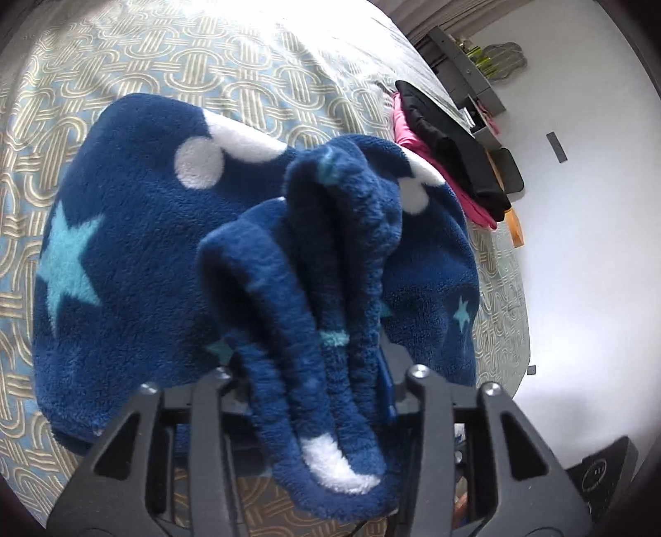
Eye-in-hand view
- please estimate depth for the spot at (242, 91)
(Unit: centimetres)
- 19.7 centimetres
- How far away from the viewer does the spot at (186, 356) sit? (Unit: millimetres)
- 98 millimetres
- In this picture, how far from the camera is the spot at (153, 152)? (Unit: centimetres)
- 9.6 centimetres
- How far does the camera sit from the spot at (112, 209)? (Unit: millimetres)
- 86 millimetres
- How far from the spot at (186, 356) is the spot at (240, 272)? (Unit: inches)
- 2.3 inches
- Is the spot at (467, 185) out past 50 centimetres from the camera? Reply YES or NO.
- NO
